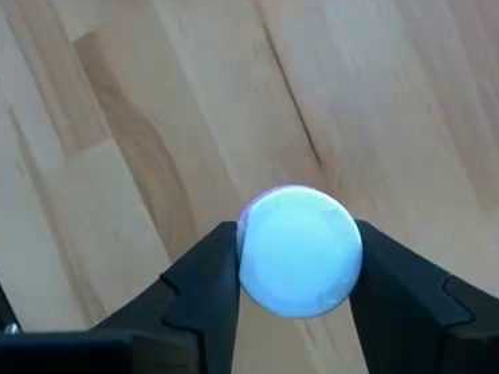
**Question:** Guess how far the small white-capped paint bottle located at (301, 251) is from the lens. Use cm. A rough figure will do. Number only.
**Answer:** 9

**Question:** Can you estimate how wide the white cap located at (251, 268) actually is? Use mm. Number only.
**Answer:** 26

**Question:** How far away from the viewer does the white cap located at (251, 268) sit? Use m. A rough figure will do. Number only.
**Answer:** 0.09

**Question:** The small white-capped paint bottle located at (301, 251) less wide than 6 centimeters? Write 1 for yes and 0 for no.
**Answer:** 1

